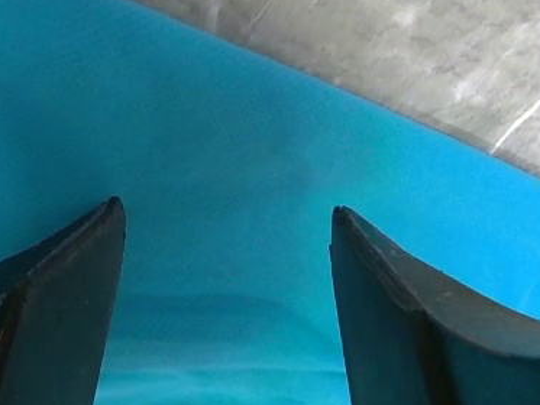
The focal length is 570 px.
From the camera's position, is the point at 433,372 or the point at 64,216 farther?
the point at 64,216

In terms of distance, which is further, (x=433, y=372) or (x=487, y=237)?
(x=487, y=237)

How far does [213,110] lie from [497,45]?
94 millimetres

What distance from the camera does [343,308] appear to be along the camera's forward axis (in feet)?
0.45

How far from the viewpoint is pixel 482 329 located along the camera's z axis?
0.246 feet

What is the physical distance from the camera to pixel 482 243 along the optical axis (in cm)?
22.6

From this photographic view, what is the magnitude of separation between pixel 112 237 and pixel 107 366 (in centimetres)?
5.8

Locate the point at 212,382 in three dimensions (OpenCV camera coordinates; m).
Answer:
(-0.020, 0.061, 0.197)

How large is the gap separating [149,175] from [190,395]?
0.287 ft

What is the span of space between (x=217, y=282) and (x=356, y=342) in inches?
2.51

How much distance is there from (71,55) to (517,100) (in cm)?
14.7

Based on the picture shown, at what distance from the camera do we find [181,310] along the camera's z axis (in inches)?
6.85

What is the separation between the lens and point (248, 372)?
0.644ft

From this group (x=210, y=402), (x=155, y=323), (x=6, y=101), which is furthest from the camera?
(x=210, y=402)

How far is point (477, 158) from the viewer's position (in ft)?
0.66

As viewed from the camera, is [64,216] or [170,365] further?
[170,365]

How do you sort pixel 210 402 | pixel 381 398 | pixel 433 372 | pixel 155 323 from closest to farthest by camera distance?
pixel 433 372 → pixel 381 398 → pixel 155 323 → pixel 210 402

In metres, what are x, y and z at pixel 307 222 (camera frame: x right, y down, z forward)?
(0.012, 0.006, 0.182)

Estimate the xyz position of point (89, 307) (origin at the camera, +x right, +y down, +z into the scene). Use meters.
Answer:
(-0.038, 0.022, 0.120)

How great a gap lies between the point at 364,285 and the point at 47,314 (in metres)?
0.06

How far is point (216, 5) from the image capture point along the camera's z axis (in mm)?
136

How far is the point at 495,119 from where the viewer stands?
0.638 feet

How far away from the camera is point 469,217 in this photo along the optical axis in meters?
0.21
